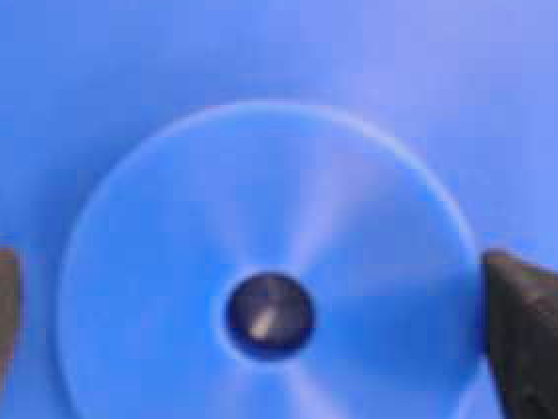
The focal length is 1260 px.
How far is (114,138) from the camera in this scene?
154 mm

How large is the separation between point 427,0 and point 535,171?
24 millimetres

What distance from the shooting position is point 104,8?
15.3 cm

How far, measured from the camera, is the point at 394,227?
147 millimetres

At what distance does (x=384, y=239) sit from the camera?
14.7cm

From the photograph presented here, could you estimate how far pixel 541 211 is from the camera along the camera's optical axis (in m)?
0.151

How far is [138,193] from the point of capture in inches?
5.86

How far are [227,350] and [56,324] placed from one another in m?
0.021

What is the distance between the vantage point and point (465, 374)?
0.488 feet

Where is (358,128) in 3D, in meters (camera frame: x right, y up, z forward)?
(0.009, 0.009, 0.146)

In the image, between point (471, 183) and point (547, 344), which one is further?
point (471, 183)

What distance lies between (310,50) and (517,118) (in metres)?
0.026

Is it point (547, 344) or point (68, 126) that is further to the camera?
point (68, 126)

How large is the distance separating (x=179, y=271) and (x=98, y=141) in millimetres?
19

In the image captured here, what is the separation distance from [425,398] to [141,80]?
51 mm

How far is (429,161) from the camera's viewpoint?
151 mm

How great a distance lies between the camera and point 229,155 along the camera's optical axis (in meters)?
0.147

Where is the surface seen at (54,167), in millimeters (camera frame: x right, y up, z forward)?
(-27, 5, 155)

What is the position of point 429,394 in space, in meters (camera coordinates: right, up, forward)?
(0.018, -0.022, 0.149)
